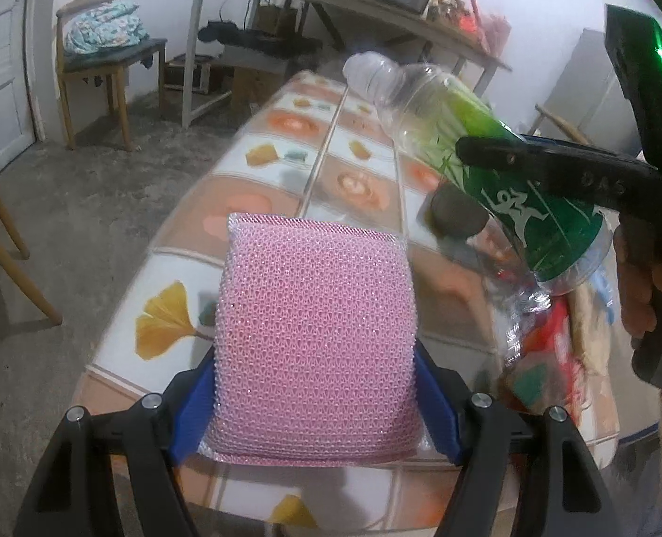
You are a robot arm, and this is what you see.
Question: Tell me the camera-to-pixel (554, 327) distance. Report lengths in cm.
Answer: Roughly 19 cm.

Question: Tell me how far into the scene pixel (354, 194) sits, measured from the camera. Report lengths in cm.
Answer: The depth is 28 cm.

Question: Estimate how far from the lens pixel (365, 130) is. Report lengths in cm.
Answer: Somewhere near 40 cm.

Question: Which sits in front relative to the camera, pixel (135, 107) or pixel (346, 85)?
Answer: It looks like pixel (346, 85) is nearer.

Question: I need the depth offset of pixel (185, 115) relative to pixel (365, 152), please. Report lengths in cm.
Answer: Pixel (185, 115) is 72 cm farther back.

